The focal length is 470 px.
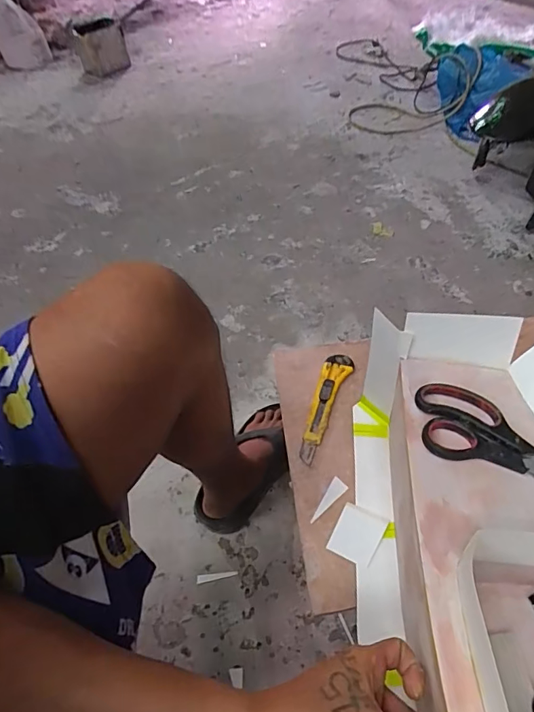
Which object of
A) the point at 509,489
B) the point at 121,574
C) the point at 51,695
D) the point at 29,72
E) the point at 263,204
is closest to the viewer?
the point at 51,695

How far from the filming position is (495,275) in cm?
110.9

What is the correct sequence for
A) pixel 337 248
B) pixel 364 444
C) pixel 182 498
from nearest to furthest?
pixel 364 444
pixel 182 498
pixel 337 248

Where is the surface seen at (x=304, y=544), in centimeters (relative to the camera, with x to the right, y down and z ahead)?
(4.4, 20.7, 49.4)

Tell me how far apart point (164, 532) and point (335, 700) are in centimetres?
52.7

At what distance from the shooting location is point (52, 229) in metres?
1.377

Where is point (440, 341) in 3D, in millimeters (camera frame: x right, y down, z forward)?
(174, -12, 453)

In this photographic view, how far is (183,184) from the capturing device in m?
1.453

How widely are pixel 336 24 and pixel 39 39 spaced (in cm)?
123.9

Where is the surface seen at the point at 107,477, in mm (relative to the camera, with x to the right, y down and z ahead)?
(-118, 95, 369)

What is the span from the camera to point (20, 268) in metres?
1.271

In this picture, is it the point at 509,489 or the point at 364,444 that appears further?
the point at 364,444

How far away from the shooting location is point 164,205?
57.60 inches

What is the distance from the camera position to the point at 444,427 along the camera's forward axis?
41.1 cm

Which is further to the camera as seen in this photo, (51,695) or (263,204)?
(263,204)

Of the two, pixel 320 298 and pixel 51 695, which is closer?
pixel 51 695

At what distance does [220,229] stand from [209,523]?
32.01 inches

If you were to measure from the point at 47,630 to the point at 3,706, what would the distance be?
43mm

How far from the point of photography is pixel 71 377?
0.327 meters

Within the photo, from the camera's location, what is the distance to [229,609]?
674 mm

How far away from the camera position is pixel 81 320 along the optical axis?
0.331 m

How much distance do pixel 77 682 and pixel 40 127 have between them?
1.897 meters

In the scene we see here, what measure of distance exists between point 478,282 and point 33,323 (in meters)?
1.025
